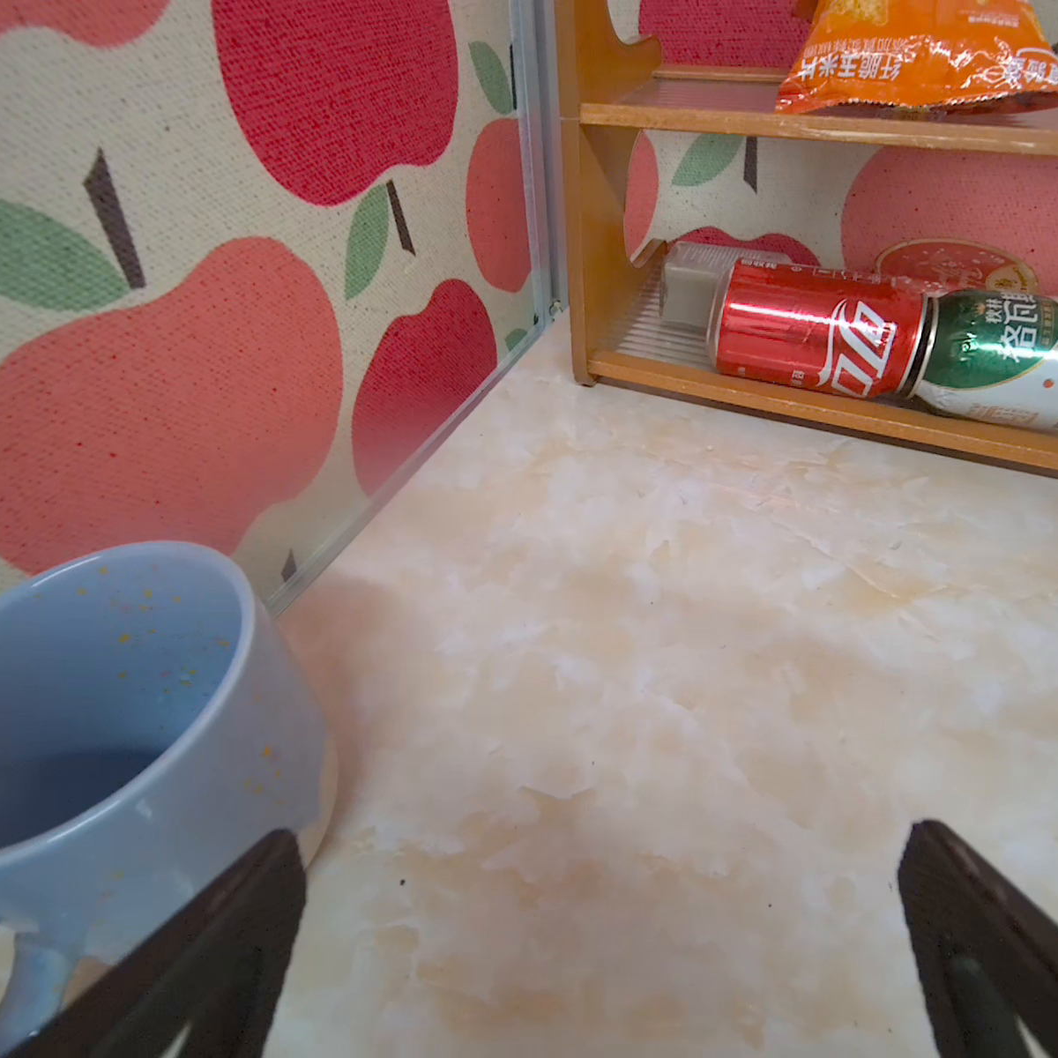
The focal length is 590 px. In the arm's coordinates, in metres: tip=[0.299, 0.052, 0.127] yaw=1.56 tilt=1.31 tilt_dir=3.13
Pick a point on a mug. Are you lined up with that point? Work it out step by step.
Mug: pixel (59, 733)
Going straight down, the gripper lands at: (599, 1021)
Error right in the image: about -0.172 m
Error up in the image: about 0.062 m
Image right, in the arm's axes = (cos(yaw), sin(yaw)) = (cos(1.56), sin(1.56)) = (0.011, 1.000)
Image up, in the arm's axes = (-sin(yaw), cos(yaw)) = (-1.000, 0.011)
Move = error right * image right + error up * image up = -0.172 * (0.011, 1.000) + 0.062 * (-1.000, 0.011) = (-0.064, -0.171) m
New position = tip + move = (0.299, 0.052) + (-0.064, -0.171) = (0.235, -0.119) m
Distance to move = sqrt((-0.064)^2 + (-0.171)^2) = 0.183 m
Lined up (within 0.02 m)? 0.183 >= 0.02, so no
